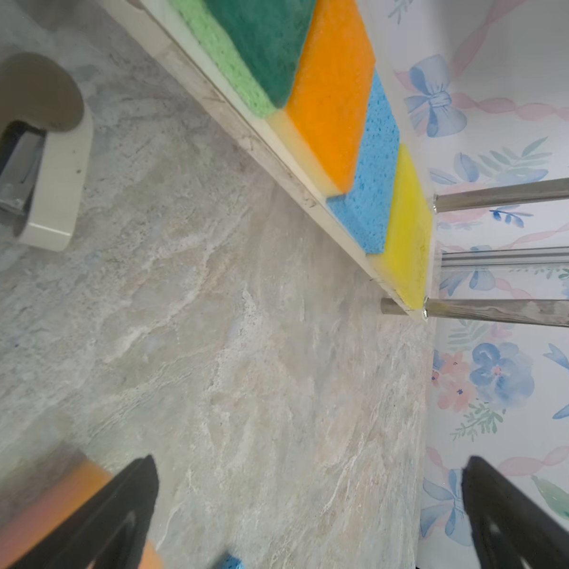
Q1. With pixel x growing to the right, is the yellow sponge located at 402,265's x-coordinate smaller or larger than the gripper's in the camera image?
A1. larger

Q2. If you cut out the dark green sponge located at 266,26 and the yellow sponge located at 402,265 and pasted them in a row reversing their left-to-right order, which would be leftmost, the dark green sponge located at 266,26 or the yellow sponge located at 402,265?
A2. the yellow sponge

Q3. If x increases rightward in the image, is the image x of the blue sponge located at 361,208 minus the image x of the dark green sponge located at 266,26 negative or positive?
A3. positive

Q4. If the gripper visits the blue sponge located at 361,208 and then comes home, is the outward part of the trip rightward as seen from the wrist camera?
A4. yes

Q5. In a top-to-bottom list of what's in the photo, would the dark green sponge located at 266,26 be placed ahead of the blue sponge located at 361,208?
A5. yes

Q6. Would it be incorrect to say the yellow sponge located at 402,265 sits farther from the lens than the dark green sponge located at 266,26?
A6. no

